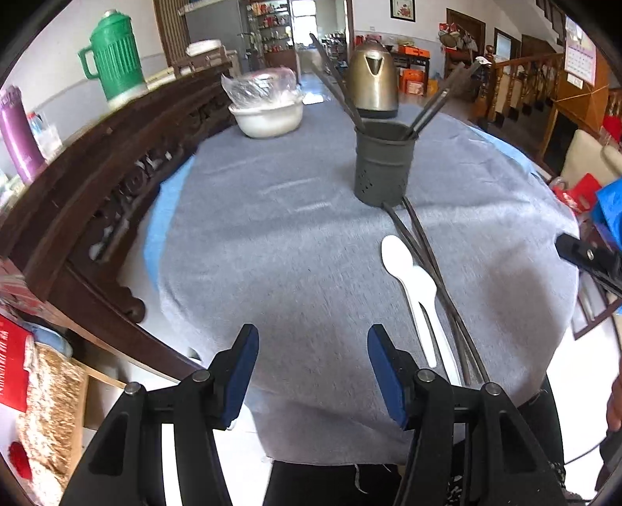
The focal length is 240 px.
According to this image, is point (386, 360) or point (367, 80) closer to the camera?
point (386, 360)

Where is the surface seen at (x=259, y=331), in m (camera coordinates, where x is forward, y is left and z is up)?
(0.216, 0.048, -0.074)

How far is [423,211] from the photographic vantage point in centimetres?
30.1

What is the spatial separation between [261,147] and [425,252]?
39.1 centimetres

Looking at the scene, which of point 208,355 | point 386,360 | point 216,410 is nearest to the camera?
point 216,410

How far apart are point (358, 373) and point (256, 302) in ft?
0.397

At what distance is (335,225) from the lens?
297mm

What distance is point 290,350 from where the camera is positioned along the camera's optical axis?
0.665 feet

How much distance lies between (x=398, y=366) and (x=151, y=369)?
48.0 cm

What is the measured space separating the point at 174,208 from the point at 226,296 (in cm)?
21.8

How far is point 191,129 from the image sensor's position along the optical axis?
53.2 cm

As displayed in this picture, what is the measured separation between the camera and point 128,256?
0.331 meters

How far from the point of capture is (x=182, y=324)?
22.6cm

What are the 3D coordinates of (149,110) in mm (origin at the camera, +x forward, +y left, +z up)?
(341, 323, 293)

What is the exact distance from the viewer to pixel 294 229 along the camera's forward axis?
298mm

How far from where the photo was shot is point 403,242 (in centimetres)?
27.2

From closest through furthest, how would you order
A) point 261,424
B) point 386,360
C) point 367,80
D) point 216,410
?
point 216,410 < point 386,360 < point 261,424 < point 367,80

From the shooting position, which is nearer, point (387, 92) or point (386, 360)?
point (386, 360)

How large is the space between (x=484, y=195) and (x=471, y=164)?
0.118 meters

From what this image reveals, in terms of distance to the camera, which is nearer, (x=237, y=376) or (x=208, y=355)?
(x=237, y=376)

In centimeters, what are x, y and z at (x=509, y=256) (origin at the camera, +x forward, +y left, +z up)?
(24.6, -27.0, 0.1)

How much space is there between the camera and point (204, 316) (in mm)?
228

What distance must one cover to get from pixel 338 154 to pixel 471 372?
40.0 centimetres
